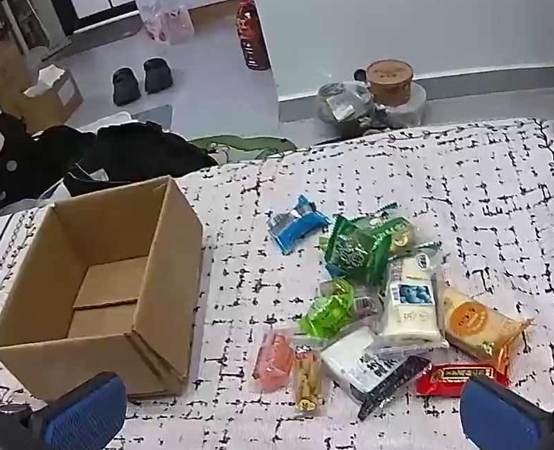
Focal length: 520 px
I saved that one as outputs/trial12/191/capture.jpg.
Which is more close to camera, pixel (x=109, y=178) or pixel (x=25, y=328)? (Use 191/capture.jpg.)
pixel (x=25, y=328)
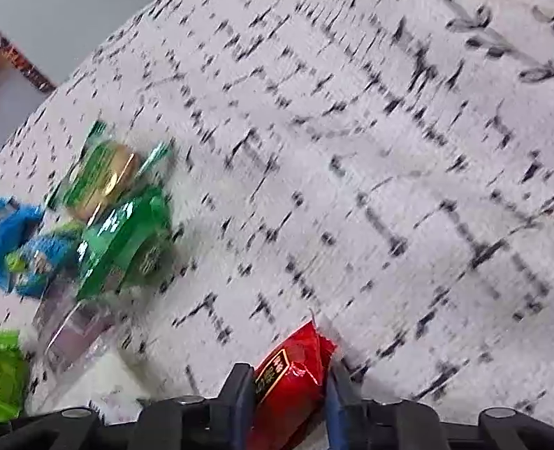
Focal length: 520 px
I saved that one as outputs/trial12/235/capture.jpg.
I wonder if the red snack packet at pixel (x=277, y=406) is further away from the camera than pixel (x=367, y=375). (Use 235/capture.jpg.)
nope
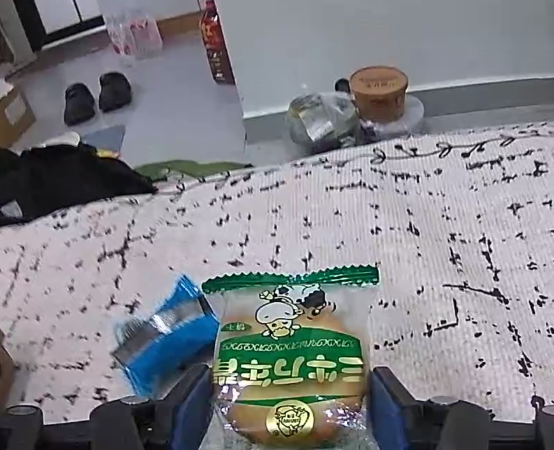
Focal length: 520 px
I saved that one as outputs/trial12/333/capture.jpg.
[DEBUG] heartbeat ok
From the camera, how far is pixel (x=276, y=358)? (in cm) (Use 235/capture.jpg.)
14
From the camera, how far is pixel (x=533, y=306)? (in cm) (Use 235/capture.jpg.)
13
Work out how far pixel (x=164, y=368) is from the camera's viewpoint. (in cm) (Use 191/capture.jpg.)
41
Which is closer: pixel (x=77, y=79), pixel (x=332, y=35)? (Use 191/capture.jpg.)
pixel (x=332, y=35)
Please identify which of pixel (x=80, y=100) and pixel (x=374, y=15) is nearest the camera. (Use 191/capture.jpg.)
pixel (x=374, y=15)
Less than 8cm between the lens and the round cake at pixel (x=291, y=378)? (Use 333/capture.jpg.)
nope
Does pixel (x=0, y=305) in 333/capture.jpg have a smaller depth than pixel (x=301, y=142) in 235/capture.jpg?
nope
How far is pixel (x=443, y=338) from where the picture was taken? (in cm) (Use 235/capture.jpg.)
15
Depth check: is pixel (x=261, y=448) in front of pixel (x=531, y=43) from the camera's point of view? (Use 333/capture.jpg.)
yep
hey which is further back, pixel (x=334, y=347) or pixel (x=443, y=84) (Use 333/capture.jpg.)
pixel (x=443, y=84)
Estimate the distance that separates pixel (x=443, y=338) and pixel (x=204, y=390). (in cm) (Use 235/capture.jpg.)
10
